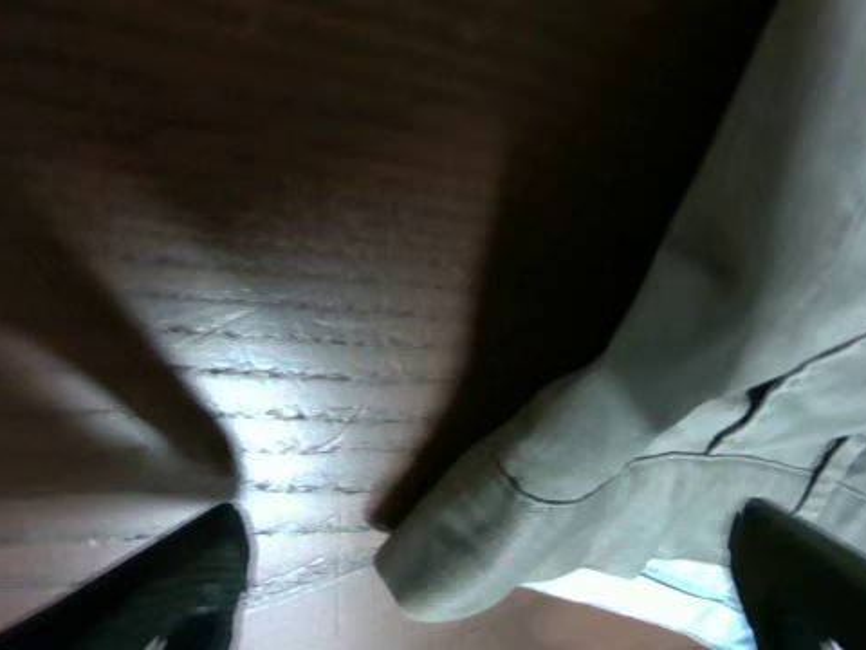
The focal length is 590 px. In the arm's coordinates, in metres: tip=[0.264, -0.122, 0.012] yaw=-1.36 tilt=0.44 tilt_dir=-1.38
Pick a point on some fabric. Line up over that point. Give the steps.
Fabric: pixel (823, 376)
Where the gripper would land: (465, 501)
Gap right in the picture ≈ 0.084 m
Gap up in the picture ≈ 0.006 m
Picture right, in the arm's axes = (cos(yaw), sin(yaw)) = (cos(-1.36), sin(-1.36)) = (0.209, -0.978)
Picture up, in the arm's axes = (-sin(yaw), cos(yaw)) = (0.978, 0.209)
Move = gap right × picture right + gap up × picture up = 0.084 × (0.209, -0.978) + 0.006 × (0.978, 0.209) = (0.023, -0.081) m
Target = tip + move = (0.264, -0.122) + (0.023, -0.081) = (0.287, -0.203) m
Distance to move = √(0.023² + (-0.081)²) = 0.084 m
Lined up to begin with (within 0.02 m)? 0.084 ≥ 0.02, so no
